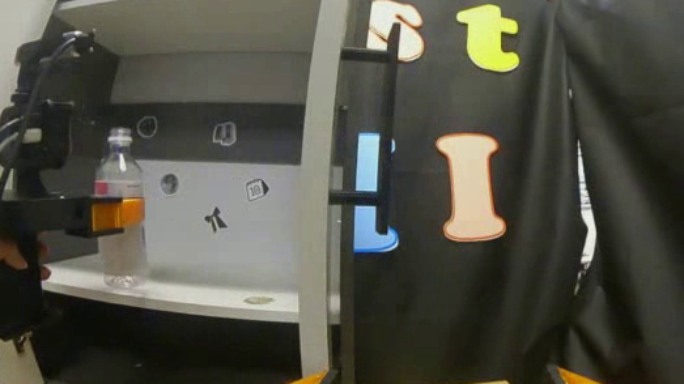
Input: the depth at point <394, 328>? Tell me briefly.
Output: About 536 millimeters from the camera.
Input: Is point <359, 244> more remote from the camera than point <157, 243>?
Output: yes
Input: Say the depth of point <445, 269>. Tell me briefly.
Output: Maybe 543 millimeters.
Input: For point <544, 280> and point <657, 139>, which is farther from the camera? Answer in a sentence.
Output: It would be point <544, 280>.
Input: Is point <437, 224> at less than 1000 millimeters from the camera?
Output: yes
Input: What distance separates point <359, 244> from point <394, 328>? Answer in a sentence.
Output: They're about 150 millimeters apart.
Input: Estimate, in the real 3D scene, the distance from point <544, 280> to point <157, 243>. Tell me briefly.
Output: Straight line: 524 millimeters.
